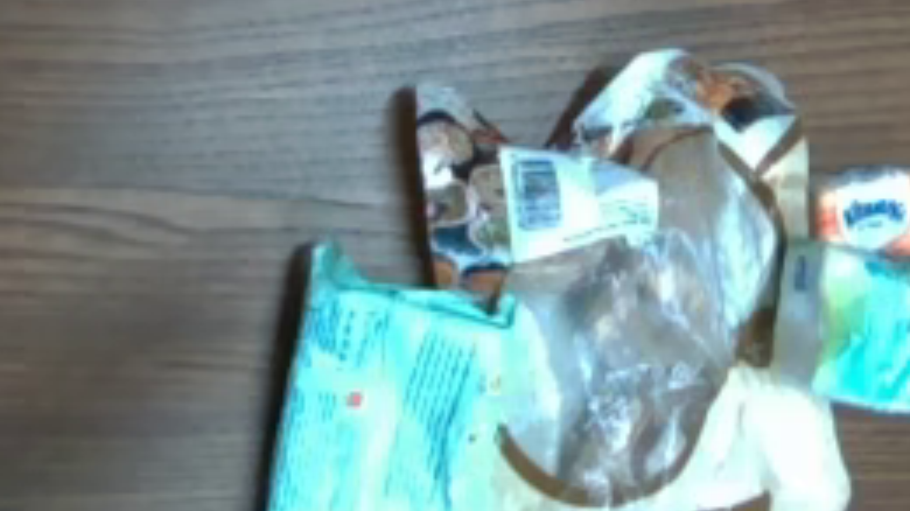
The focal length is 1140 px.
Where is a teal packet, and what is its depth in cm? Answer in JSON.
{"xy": [383, 470], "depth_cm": 36.2}
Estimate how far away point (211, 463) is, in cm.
37.1
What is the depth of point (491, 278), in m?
0.373
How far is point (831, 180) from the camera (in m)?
0.412
